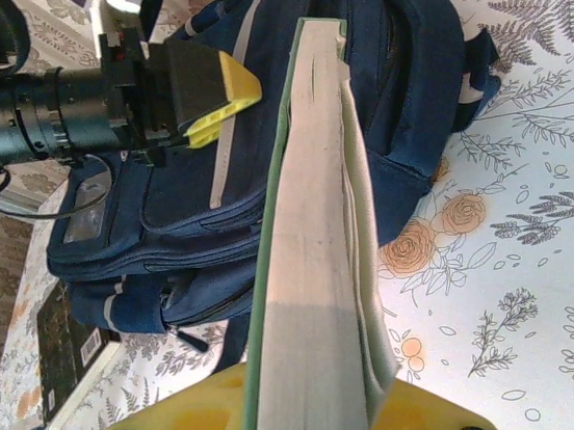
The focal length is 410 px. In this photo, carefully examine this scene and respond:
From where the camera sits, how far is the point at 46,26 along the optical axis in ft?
1.989

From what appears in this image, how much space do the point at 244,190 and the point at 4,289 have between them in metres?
0.798

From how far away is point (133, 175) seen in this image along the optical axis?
38.2cm

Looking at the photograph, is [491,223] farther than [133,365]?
No

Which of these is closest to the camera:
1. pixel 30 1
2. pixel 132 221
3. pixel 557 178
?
pixel 557 178

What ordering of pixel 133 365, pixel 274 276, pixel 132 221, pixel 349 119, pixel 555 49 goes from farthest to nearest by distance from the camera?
pixel 133 365 → pixel 132 221 → pixel 555 49 → pixel 349 119 → pixel 274 276

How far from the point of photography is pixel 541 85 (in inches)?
9.79

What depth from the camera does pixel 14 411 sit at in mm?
592

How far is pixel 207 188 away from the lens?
28.9 cm

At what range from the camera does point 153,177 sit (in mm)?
353

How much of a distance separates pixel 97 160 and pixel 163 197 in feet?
0.541

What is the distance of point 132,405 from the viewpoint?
40.4 centimetres

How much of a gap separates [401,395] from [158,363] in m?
0.380

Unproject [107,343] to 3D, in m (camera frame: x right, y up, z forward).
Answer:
(-0.203, -0.145, 0.454)

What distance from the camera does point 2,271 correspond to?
0.833 metres

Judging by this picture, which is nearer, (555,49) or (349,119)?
(349,119)

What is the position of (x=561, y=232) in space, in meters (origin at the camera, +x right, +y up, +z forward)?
(0.146, -0.009, 0.212)

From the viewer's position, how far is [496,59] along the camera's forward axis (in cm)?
27.4

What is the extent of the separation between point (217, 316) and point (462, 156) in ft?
0.694

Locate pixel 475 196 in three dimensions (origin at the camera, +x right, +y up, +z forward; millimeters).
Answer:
(117, 11, 251)

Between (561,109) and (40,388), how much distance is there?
67.6cm

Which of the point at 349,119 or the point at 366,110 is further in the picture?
the point at 366,110
